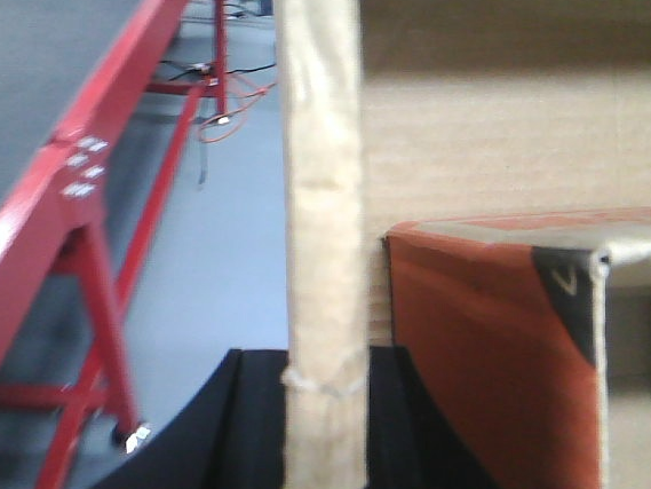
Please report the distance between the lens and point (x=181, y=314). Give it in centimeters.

153.3 cm

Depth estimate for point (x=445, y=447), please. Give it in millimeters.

81 mm

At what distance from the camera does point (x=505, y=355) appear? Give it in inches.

5.4 in

